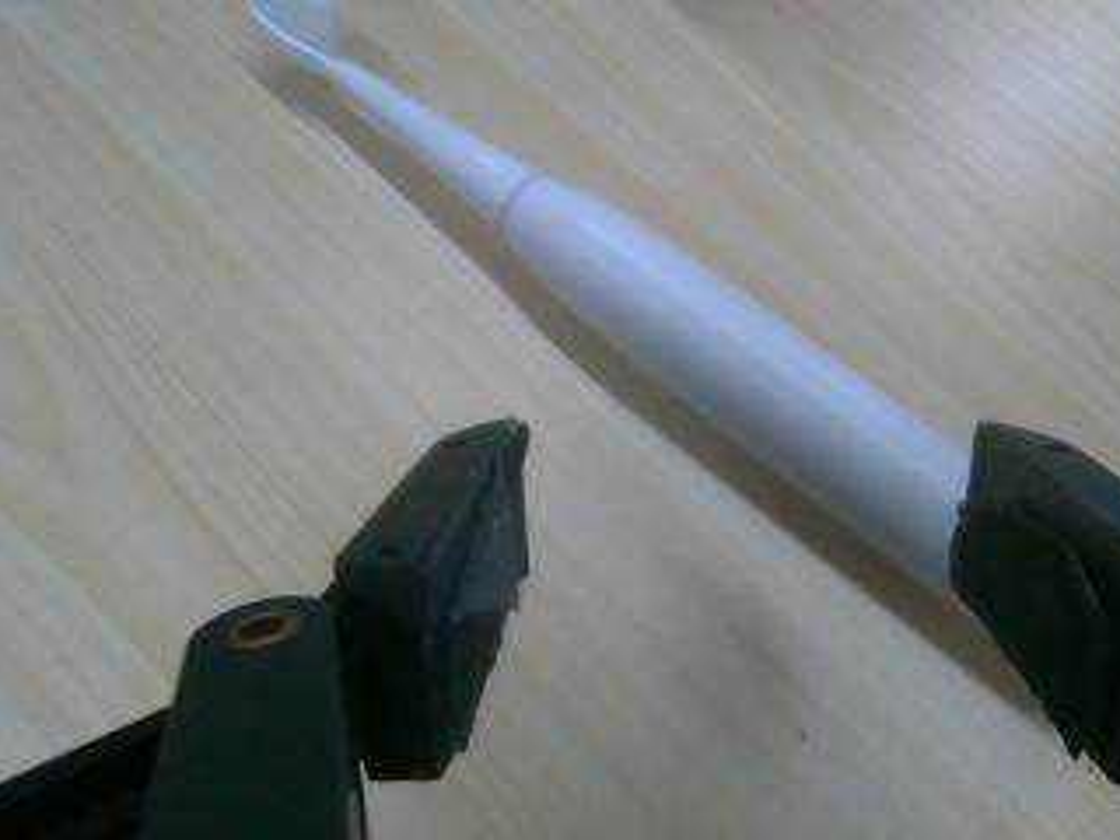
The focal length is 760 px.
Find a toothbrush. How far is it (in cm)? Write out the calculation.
Location: (722, 358)
Endpoints: (583, 321), (652, 228)
Apparent size = √((652 − 583)² + (321 − 228)²) = 116 px
Real size ≈ 2.4 cm
Distance from the camera = focal length × real size / apparent size = 760 × 2.4 / 116 = 15.7 cm
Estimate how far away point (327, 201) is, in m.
0.168
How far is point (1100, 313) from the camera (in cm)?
18.9
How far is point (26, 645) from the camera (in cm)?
12.8
